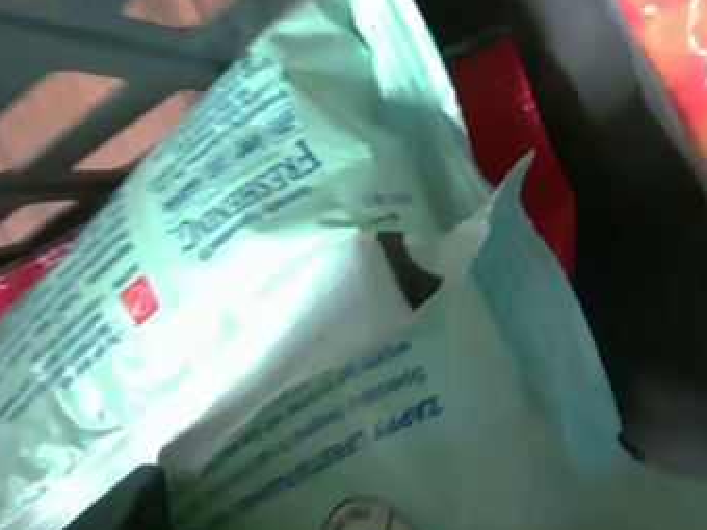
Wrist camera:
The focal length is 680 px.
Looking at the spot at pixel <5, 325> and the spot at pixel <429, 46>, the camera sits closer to the spot at pixel <429, 46>.
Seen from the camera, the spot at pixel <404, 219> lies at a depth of 73 millimetres.
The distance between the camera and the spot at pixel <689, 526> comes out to 62 millimetres.
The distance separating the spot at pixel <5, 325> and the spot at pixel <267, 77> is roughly 61 millimetres.
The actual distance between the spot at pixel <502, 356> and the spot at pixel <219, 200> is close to 37 millimetres.
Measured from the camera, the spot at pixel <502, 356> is 68 millimetres away.
